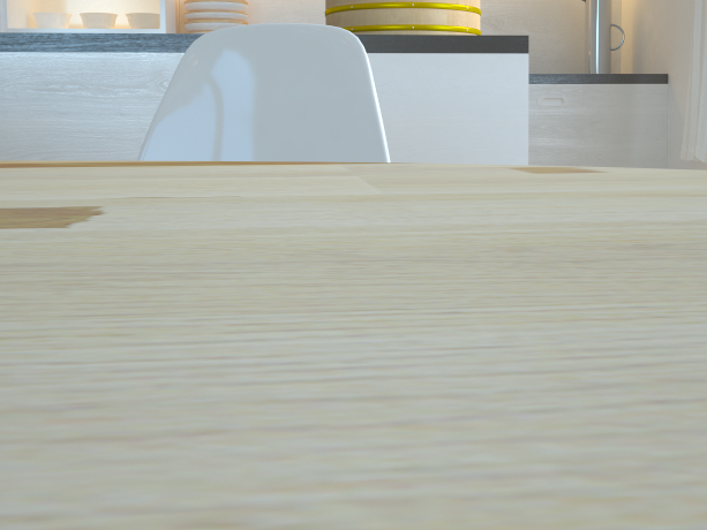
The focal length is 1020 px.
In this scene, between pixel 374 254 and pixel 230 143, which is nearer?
pixel 374 254

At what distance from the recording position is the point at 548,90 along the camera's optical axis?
13.2 feet

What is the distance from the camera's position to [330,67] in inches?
54.8

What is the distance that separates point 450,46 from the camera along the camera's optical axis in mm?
2195

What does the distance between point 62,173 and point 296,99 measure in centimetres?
70

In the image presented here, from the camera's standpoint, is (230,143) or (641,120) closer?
(230,143)

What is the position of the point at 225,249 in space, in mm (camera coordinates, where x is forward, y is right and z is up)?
(291, -36, 5)

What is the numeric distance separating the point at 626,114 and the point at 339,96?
2.94 meters

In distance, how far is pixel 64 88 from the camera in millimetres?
2153

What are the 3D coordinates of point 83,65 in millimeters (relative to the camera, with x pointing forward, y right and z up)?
(2148, -563, 419)

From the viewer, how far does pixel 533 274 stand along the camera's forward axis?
235 mm

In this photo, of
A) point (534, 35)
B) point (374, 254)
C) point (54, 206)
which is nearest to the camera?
point (374, 254)

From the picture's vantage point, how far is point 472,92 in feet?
7.26

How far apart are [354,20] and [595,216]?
2007 mm

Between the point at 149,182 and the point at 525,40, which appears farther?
the point at 525,40

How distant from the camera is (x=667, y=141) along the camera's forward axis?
4093 millimetres

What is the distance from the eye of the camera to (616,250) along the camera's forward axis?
0.28m

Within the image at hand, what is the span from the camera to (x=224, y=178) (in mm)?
661

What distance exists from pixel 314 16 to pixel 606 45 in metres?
1.29

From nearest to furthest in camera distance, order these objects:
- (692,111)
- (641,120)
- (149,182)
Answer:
(149,182) → (692,111) → (641,120)

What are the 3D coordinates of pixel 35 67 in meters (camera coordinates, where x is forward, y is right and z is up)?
(2.14, -0.66, 0.41)

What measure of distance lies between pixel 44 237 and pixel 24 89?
1.94m

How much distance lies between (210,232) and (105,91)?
192 centimetres
